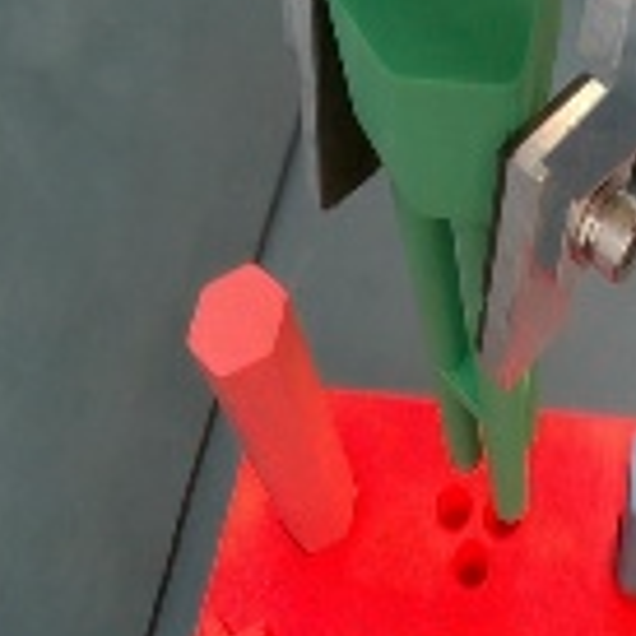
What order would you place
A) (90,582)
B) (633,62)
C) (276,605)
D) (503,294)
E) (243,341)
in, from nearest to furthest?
(633,62)
(503,294)
(243,341)
(276,605)
(90,582)

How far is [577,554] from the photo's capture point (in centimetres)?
26.8

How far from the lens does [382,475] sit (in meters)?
0.307

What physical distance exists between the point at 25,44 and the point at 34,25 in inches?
0.42

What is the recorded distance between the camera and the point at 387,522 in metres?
0.297

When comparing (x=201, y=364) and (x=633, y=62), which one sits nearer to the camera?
(x=633, y=62)

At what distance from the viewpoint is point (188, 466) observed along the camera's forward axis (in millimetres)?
387

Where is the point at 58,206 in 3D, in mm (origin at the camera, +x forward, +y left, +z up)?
(388, 132, 42)

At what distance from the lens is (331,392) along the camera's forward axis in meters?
0.335

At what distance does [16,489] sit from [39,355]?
5.1 cm

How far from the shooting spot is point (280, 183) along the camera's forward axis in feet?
1.579

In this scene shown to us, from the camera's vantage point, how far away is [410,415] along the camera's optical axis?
31.7 cm

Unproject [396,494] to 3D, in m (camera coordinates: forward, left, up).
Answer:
(0.301, -0.033, -0.056)

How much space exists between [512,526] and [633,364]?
0.112m

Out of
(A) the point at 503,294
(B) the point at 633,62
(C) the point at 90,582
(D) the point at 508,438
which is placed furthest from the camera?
(C) the point at 90,582

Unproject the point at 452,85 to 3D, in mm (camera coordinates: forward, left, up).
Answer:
(115, -21, 27)

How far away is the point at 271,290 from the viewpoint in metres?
0.234

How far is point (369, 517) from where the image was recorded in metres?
0.300

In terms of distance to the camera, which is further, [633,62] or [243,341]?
[243,341]

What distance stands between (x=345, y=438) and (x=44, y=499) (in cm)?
14.3

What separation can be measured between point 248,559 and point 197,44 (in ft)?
0.853

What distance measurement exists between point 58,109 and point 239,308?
0.218m

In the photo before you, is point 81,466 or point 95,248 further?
point 95,248
